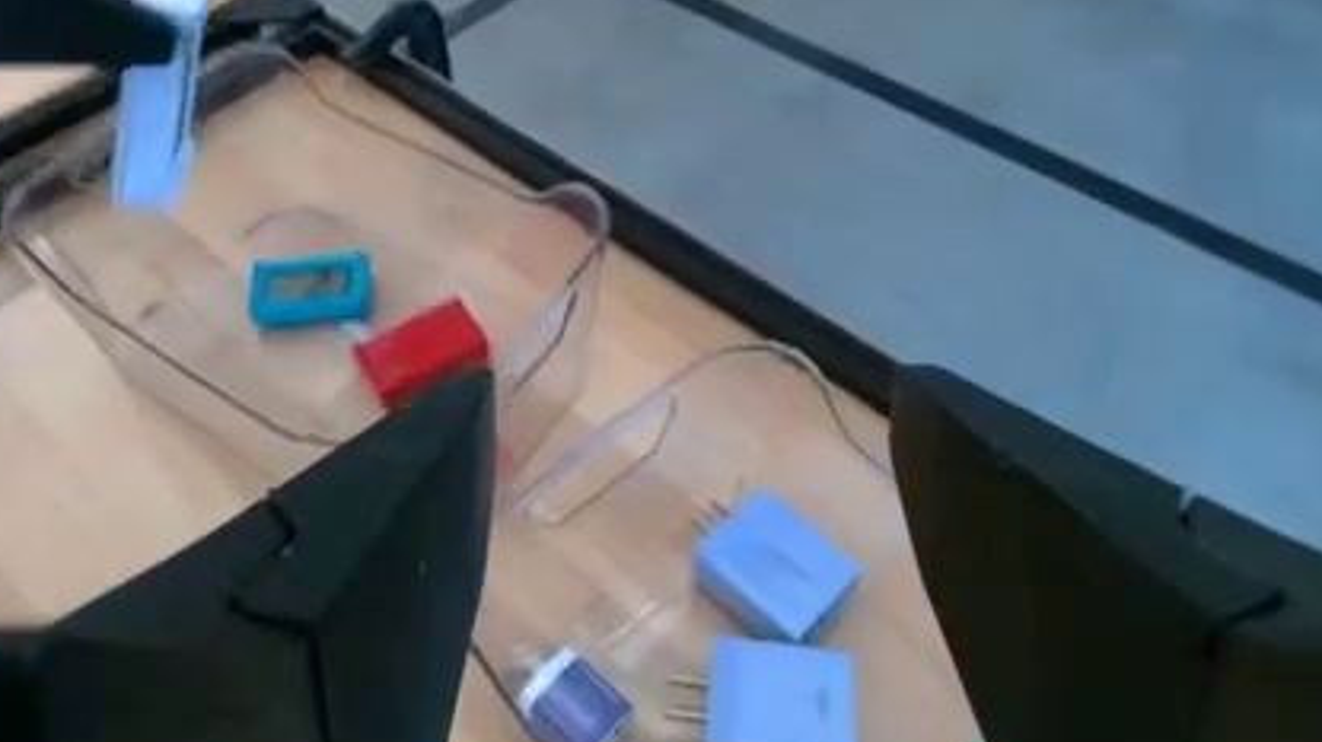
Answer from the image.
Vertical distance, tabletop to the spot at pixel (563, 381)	0mm.
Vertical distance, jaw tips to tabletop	354mm.
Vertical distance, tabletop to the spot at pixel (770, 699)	36mm.
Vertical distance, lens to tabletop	447mm.
